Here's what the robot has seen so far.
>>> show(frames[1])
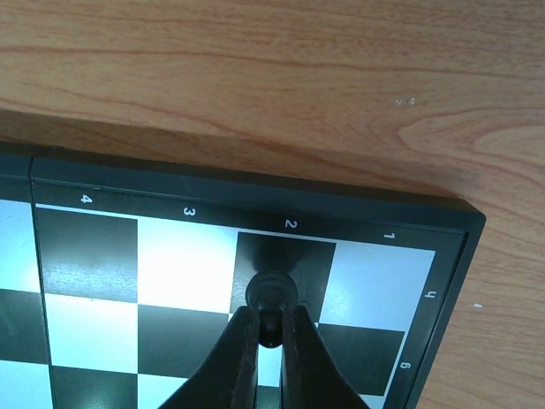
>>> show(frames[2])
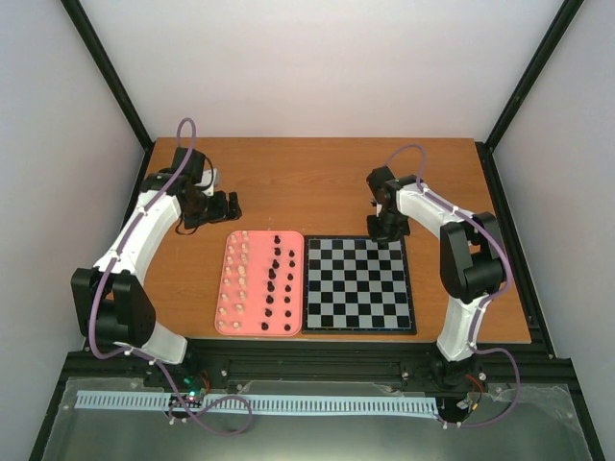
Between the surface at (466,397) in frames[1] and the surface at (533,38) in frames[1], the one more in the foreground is the surface at (533,38) in frames[1].
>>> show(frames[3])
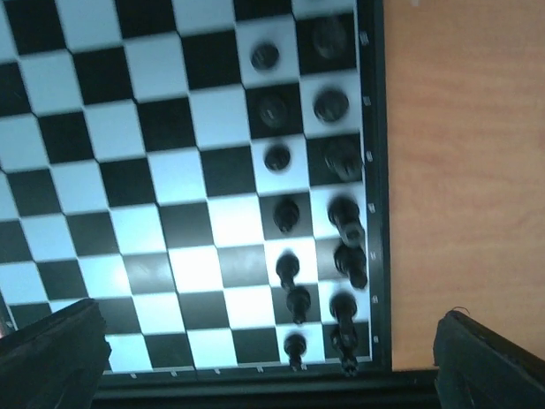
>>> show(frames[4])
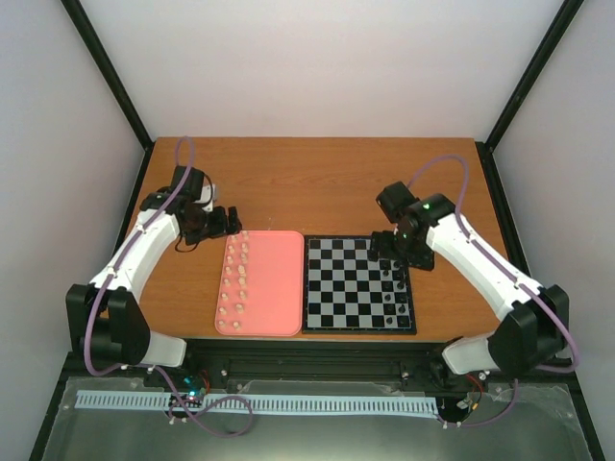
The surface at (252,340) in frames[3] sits 24.3 cm from the camera.
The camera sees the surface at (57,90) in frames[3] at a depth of 20.1 cm.
